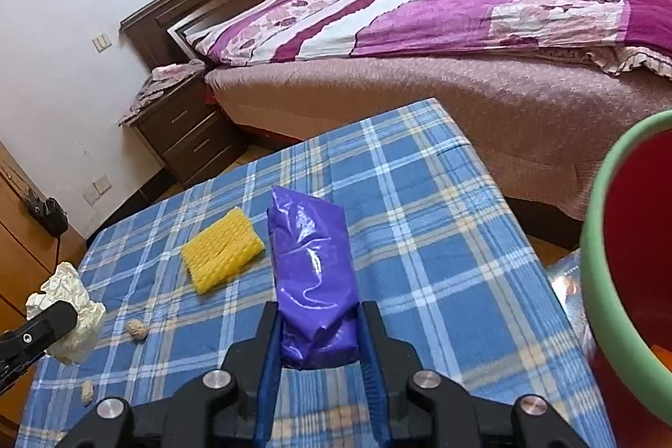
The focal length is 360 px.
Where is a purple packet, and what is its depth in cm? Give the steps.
Position in the image: (312, 263)
Opposite edges: (274, 280), (353, 271)
Size in the image = sqrt((353 - 274)^2 + (280 - 271)^2) = 80 px
Actual size: about 2.9 cm
Distance = focal length * actual size / size in the image = 360 * 2.9 / 80 = 13.1 cm
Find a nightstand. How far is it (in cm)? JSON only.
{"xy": [192, 136], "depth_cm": 168.3}
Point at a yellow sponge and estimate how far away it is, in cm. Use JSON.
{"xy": [221, 249], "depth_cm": 33.2}
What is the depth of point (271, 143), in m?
1.657
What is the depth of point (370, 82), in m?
0.838
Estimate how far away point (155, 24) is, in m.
1.642
